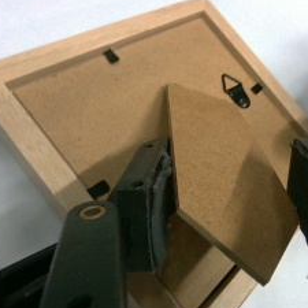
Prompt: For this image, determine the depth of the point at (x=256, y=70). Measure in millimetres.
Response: Roughly 147 millimetres.

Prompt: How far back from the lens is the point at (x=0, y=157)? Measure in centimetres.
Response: I'd estimate 13.1 centimetres.

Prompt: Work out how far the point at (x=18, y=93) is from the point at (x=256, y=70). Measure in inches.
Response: I get 4.2 inches.

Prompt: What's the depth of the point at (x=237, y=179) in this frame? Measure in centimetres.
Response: I'd say 8.5 centimetres.

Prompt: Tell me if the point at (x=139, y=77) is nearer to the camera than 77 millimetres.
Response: nope

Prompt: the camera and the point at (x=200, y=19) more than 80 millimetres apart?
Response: yep

